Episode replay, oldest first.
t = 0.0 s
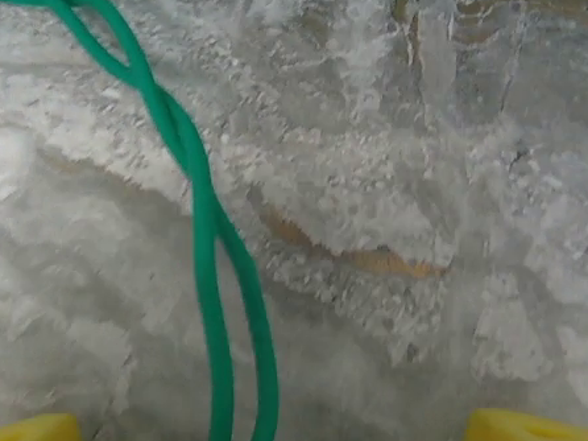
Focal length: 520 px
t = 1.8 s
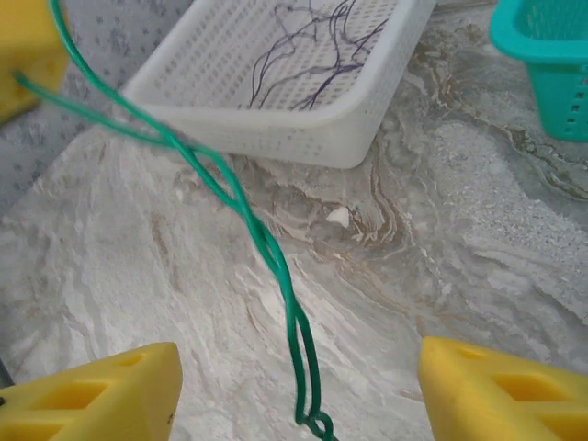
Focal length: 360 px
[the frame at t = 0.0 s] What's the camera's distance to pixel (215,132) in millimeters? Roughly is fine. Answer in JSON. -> {"estimate_mm": 98}
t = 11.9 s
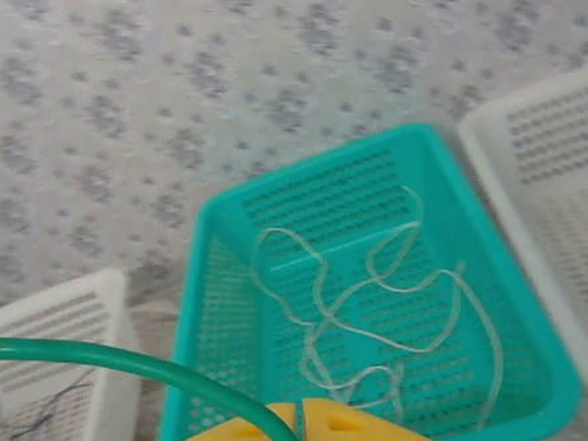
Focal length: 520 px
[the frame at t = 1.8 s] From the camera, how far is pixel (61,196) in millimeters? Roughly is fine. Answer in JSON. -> {"estimate_mm": 519}
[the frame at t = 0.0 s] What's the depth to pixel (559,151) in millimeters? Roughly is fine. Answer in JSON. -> {"estimate_mm": 100}
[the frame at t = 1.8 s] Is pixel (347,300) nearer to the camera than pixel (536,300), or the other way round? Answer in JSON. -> {"estimate": "pixel (536,300)"}
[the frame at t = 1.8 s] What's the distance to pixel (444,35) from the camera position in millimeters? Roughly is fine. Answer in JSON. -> {"estimate_mm": 371}
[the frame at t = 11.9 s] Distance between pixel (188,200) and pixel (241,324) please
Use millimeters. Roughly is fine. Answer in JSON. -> {"estimate_mm": 172}
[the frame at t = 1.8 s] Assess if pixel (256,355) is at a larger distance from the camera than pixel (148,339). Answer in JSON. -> {"estimate": false}
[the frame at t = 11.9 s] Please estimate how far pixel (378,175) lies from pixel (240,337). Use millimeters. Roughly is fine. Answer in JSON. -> {"estimate_mm": 221}
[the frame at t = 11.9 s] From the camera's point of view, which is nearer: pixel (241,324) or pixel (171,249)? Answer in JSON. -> {"estimate": "pixel (241,324)"}
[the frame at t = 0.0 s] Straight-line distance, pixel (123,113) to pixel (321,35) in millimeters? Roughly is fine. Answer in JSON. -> {"estimate_mm": 41}
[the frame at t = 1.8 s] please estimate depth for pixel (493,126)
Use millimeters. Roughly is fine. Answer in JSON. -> {"estimate_mm": 292}
